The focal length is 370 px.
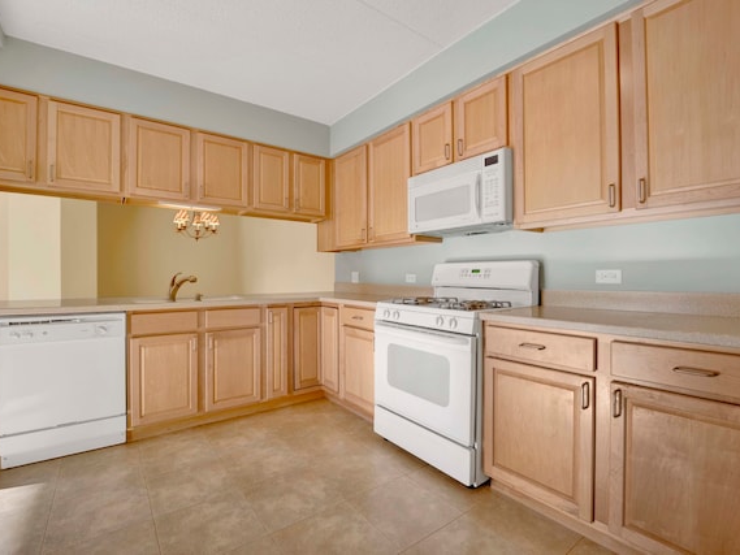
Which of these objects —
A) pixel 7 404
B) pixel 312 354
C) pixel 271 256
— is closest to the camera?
pixel 7 404

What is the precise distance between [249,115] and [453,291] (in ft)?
7.32

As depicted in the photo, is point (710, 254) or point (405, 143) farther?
point (405, 143)

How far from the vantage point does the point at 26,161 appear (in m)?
2.20

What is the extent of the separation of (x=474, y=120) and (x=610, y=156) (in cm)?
83

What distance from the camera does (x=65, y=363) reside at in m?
2.13

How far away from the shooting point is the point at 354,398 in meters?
2.81

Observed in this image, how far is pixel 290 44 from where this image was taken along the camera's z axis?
232 centimetres

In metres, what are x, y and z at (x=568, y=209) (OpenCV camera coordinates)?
(0.99, -0.34, 1.88)

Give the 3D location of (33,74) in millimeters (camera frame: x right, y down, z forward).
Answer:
(-2106, -1267, 2212)

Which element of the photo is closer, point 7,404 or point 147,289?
point 7,404

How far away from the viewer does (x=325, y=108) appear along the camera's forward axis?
3.22 m

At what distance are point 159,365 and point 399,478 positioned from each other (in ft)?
5.65

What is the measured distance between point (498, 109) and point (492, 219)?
63 cm

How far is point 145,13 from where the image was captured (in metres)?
2.01

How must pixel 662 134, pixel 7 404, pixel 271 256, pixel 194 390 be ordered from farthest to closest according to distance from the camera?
pixel 271 256, pixel 194 390, pixel 7 404, pixel 662 134

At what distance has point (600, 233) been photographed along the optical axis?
6.62ft

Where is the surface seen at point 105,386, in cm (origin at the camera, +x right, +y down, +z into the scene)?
(-167, 69, 225)

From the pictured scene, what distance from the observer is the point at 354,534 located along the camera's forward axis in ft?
5.06

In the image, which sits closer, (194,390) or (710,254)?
(710,254)

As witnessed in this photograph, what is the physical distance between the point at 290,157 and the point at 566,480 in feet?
9.99

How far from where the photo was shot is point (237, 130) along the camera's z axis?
9.85ft

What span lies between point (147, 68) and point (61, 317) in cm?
179
